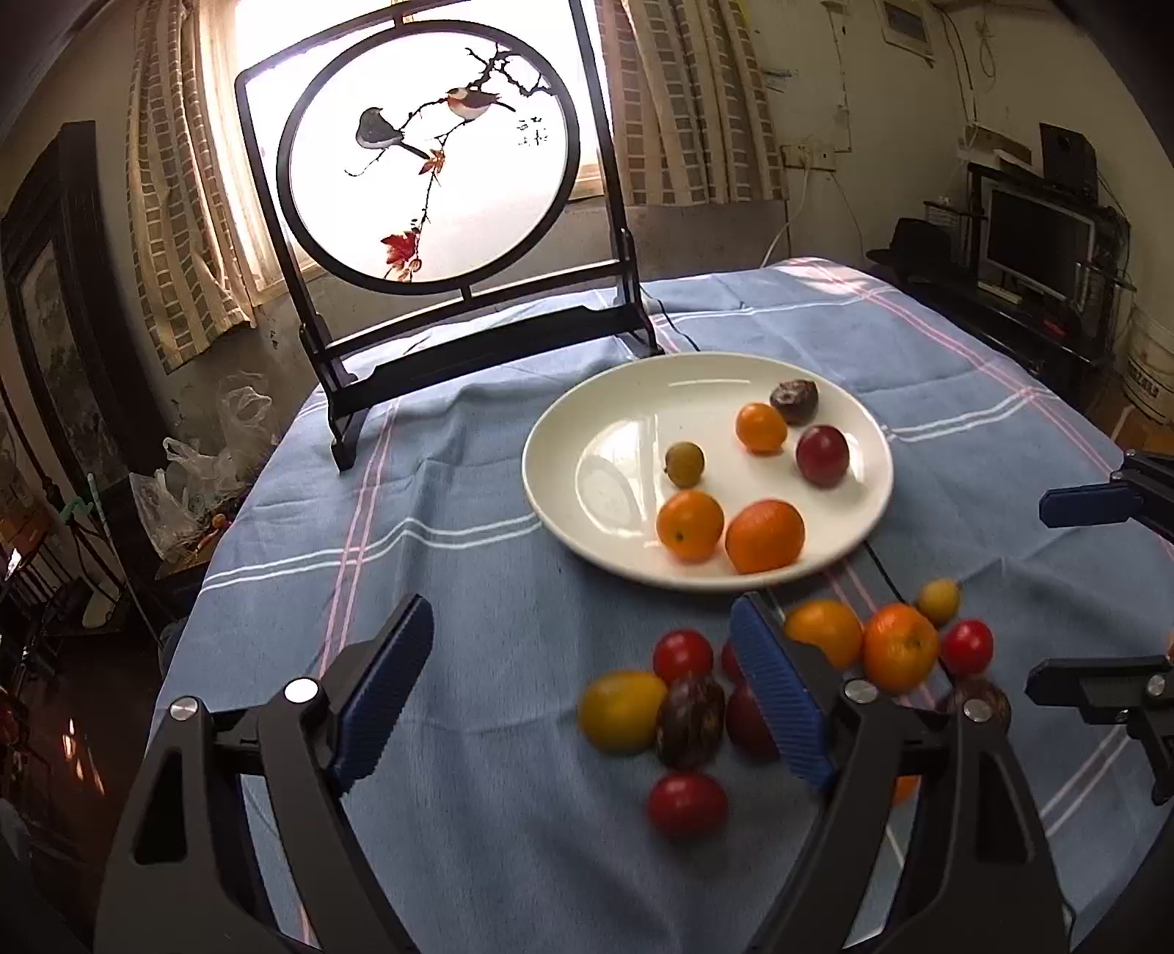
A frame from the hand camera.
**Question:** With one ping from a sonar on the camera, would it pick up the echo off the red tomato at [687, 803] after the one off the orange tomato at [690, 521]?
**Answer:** No

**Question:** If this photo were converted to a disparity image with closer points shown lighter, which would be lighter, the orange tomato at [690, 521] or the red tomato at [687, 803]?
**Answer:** The red tomato

